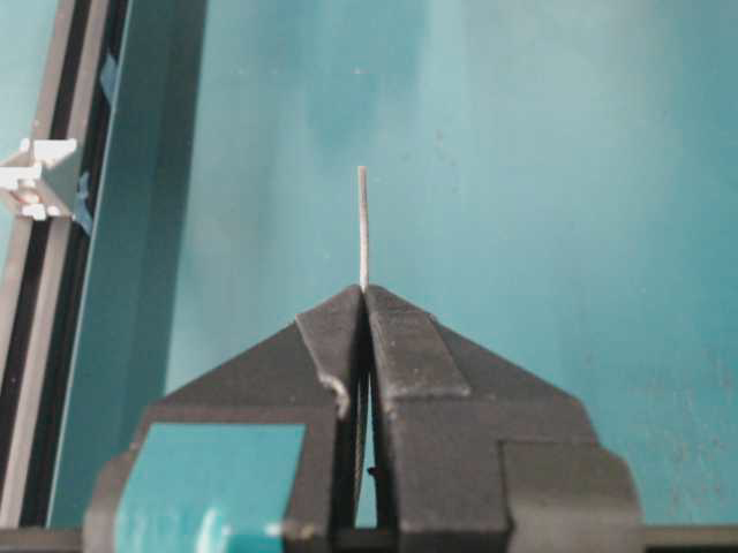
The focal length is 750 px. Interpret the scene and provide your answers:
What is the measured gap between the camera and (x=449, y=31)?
32.4cm

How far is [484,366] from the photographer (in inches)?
3.77

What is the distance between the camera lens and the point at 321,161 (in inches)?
11.86

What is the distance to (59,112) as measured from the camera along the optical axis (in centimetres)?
26.6

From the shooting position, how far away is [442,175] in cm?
30.0

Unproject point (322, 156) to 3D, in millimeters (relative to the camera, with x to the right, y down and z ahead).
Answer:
(-17, -53, 302)

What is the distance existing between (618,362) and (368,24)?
176 mm

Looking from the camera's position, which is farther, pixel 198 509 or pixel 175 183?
pixel 175 183

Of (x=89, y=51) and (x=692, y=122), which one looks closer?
(x=89, y=51)

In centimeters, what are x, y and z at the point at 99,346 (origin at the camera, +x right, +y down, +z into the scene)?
(-9.6, 2.1, 27.2)

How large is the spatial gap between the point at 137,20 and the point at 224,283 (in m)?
0.130

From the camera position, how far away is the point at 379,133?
0.306 m

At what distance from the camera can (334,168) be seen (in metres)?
0.300

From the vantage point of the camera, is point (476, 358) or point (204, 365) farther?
point (204, 365)

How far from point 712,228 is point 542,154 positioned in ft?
0.235

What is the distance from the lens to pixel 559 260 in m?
0.287

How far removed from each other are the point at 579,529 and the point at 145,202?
10.11 inches

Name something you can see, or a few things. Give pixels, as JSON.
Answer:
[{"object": "wire", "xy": [362, 225]}]
